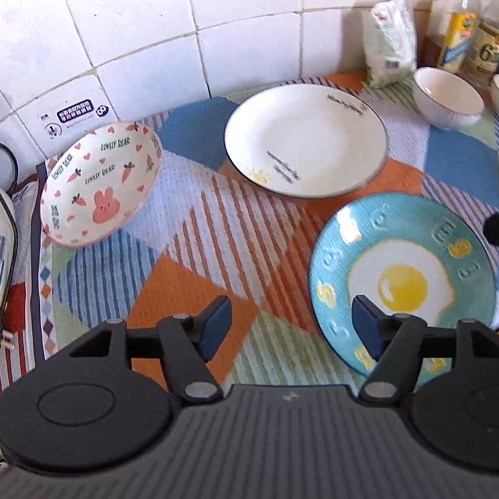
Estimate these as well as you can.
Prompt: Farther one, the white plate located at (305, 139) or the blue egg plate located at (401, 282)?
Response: The white plate

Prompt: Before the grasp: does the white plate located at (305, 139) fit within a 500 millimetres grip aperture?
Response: Yes

